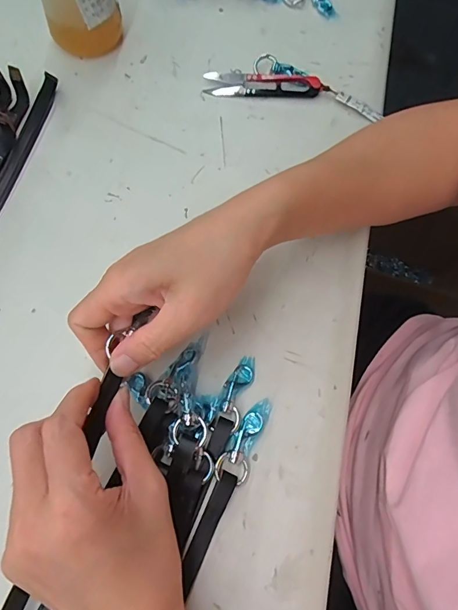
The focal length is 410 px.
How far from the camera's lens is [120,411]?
242 mm

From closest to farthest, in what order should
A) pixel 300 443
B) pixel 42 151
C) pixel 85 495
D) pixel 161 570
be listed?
pixel 85 495
pixel 161 570
pixel 300 443
pixel 42 151

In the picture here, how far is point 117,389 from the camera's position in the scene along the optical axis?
0.249 m

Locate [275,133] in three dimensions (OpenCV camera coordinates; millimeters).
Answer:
(42, -155, 369)

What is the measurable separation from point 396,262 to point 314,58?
83.3 centimetres

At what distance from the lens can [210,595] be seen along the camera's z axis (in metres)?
0.247

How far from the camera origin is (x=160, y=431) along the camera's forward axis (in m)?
0.274

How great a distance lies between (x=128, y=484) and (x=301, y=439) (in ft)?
0.397

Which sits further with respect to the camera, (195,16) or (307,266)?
(195,16)

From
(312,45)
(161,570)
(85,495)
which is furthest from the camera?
(312,45)

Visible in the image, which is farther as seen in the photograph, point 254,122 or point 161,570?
point 254,122

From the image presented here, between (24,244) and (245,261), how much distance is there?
0.616 feet

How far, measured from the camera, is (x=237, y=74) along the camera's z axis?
38.2 cm

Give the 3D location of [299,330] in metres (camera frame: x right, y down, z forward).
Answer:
(0.053, 0.019, 0.305)

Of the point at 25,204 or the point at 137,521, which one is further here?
the point at 25,204

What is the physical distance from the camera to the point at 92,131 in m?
0.361

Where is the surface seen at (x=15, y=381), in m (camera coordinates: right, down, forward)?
(-0.151, 0.055, 0.289)

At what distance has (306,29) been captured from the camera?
411 millimetres

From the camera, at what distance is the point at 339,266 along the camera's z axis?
1.062ft

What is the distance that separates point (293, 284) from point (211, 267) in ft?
0.355

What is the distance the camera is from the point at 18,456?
20.3 cm

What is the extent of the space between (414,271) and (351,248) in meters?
0.905

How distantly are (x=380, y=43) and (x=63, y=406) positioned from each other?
0.434m
